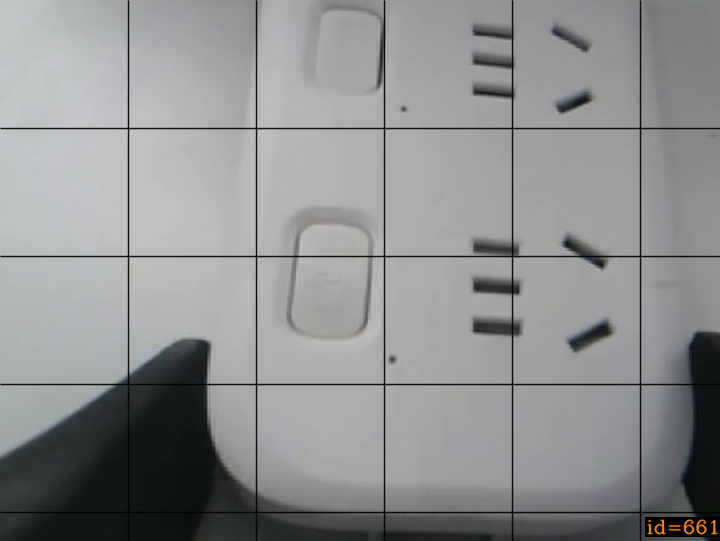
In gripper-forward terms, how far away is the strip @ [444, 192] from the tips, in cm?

0.5 centimetres

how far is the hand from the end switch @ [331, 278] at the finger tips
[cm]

3.3 centimetres

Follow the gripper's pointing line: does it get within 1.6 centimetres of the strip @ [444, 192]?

no

